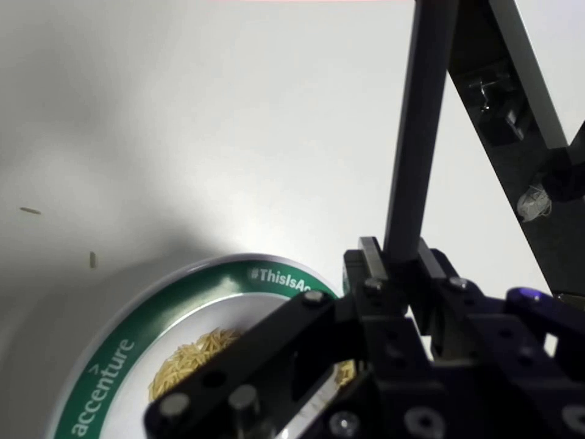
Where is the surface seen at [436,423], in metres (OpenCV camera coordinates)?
(0.024, 0.034, 0.070)

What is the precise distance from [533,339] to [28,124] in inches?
8.55

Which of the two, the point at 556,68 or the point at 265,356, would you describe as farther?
the point at 556,68

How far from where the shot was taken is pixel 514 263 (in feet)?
1.379

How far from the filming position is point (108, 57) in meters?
0.217

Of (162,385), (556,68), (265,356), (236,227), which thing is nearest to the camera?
(265,356)

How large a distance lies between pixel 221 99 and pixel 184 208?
69 mm

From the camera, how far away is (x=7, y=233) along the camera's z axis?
19.3 cm

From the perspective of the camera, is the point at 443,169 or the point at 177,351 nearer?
the point at 177,351

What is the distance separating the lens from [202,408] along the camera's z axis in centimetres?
8.3

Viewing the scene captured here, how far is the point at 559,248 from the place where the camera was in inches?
77.89

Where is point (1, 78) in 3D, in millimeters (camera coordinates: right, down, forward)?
(-130, -63, 193)

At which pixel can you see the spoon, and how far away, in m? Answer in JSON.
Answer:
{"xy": [422, 122], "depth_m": 0.130}

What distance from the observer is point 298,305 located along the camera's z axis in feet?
0.391

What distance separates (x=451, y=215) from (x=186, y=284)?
0.262m

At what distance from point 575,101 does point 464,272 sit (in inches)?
10.99

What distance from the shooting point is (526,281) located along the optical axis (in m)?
0.433

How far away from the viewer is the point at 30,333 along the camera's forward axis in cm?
19.7

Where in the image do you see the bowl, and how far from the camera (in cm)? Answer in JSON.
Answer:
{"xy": [183, 305], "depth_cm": 18.6}
